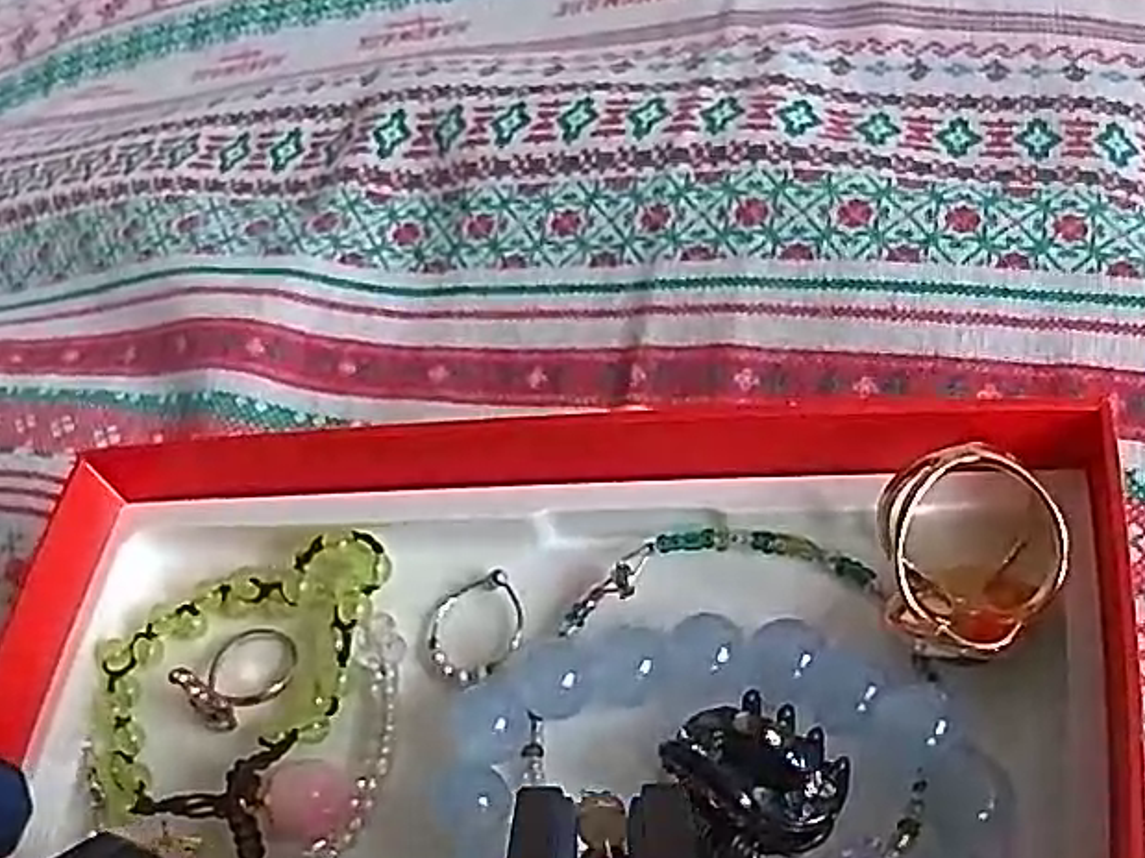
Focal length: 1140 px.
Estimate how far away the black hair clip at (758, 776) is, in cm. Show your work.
Real size ≈ 2.2 cm
Endpoints: (728, 707), (793, 857)
Size in pixels = √((793 − 728)² + (857 − 707)²) = 163 px
Distance = focal length × real size / size in pixels = 1140 × 2.2 / 163 = 15.4 cm
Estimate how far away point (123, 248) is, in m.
0.29
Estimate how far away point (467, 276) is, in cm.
26.1
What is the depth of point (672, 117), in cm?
25.4
